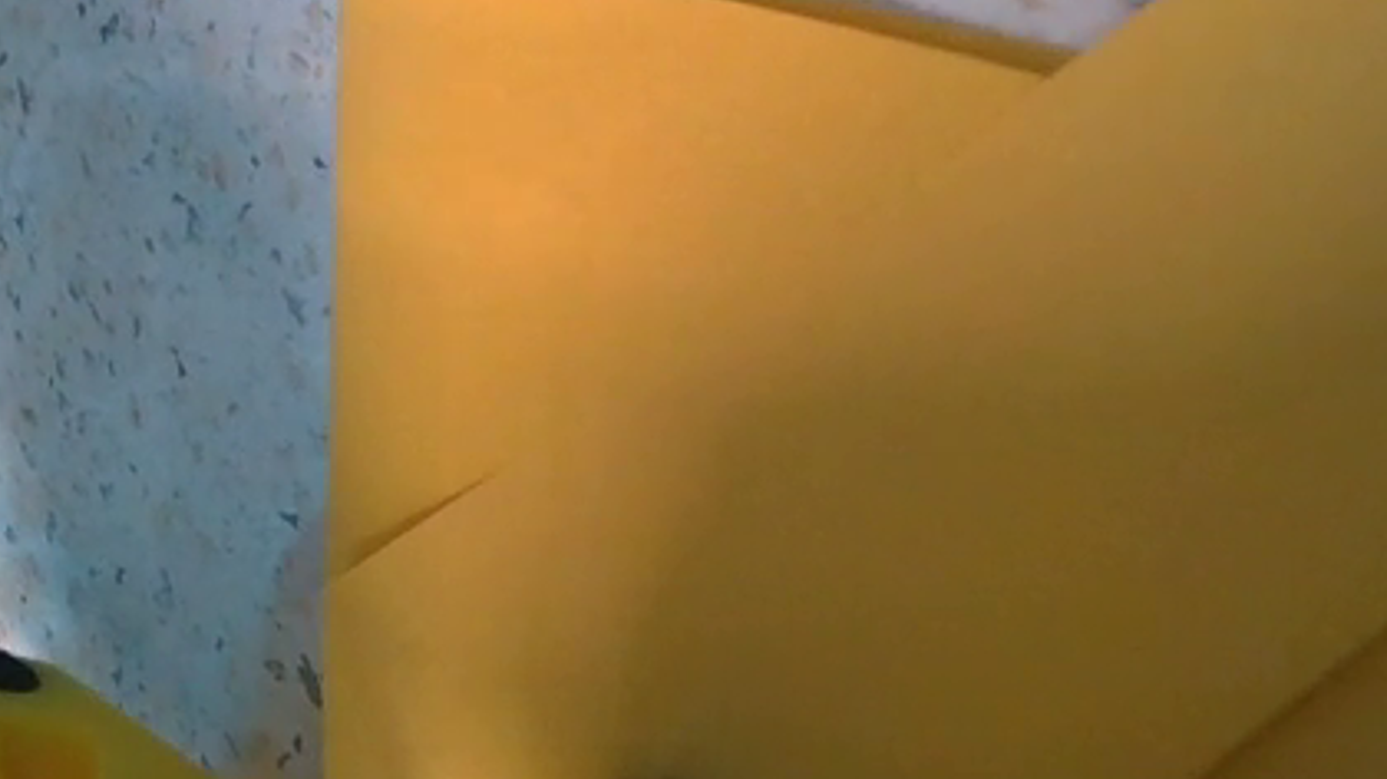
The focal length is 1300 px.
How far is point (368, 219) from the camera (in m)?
0.098
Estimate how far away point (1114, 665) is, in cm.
6.5
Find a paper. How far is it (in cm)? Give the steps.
Pixel: (1154, 387)
Opposite edges: (836, 259), (1226, 750)
Size in the image = √((1226 − 836)² + (750 − 259)²) = 627 px
Real size ≈ 3.2 cm
Depth = focal length × real size / size in the image = 1300 × 3.2 / 627 = 6.6 cm
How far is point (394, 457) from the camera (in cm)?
10.3
